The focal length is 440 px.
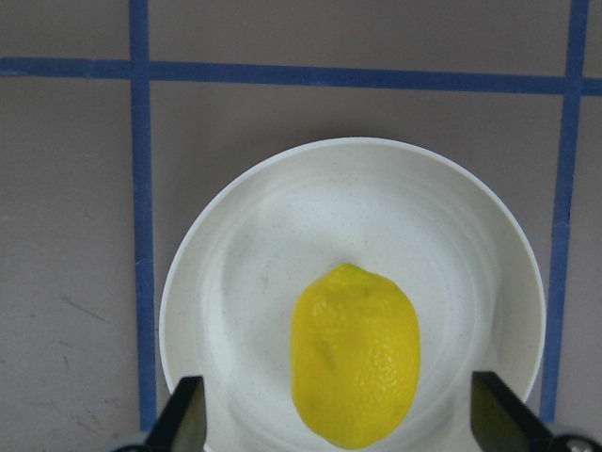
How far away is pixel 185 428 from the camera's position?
0.122 meters

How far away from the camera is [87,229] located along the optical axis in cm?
23.9

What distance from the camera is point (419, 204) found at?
0.776 ft

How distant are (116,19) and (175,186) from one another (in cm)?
9.1

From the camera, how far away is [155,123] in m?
0.233

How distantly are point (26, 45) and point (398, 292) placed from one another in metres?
0.226

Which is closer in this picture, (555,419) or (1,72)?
(1,72)

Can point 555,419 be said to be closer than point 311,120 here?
No

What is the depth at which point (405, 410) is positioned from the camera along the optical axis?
0.633 ft

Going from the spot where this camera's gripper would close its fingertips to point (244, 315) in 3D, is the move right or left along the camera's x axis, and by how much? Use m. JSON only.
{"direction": "left", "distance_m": 0.044}

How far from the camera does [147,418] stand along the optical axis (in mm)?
253

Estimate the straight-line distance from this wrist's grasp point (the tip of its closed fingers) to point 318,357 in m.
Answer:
0.027

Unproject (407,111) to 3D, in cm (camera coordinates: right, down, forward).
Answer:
(5.7, -6.2, 23.6)

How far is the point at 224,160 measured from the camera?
0.236 metres

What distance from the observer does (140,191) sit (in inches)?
9.33

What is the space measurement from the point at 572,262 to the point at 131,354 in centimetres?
25.7

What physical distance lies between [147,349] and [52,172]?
11.0 cm

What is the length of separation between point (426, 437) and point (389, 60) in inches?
8.33

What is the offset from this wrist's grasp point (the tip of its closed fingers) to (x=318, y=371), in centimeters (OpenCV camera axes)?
(-0.5, 0.4, 2.7)

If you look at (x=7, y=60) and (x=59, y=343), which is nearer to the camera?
(x=7, y=60)

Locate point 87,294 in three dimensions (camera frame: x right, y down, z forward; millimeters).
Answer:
(-120, 38, 243)

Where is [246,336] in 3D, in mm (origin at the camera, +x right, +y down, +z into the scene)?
(-31, 62, 244)

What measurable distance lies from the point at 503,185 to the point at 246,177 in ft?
0.467

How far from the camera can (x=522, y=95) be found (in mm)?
237

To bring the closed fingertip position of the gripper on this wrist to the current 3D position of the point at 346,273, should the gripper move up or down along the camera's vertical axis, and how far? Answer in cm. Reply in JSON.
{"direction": "up", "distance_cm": 3.6}
